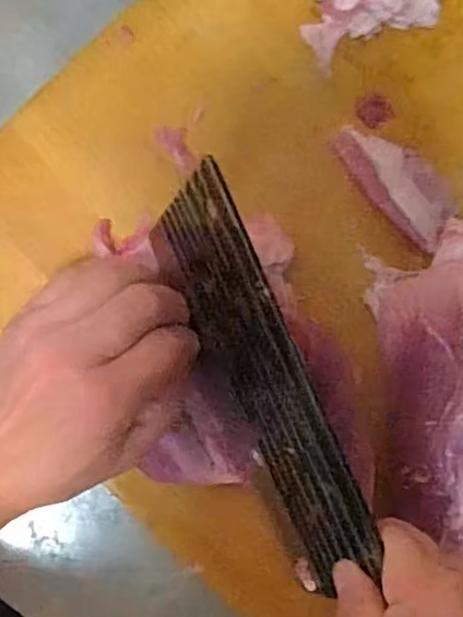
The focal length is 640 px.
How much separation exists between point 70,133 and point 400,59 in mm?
182

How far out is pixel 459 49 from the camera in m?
0.387

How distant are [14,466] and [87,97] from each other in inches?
7.47

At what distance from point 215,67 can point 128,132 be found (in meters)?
0.057

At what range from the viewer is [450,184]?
0.374 metres

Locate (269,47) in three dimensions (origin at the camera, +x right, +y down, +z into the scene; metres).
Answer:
(0.019, -0.133, 0.362)

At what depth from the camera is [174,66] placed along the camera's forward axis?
34.8cm

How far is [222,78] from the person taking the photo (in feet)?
1.165

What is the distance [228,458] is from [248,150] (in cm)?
16.1

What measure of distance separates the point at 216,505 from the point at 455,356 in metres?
0.145

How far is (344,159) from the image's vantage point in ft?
1.190

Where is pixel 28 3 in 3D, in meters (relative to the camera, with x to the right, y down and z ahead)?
(-0.108, -0.158, 0.364)

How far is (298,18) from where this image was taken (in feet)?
1.203

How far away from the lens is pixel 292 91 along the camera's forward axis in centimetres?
36.3

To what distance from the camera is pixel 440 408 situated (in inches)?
12.89

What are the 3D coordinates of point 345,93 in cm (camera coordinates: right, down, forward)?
(6.0, -11.1, 36.7)

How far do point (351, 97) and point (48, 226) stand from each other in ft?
0.571

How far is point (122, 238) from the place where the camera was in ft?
1.094

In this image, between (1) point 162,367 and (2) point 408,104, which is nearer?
(1) point 162,367
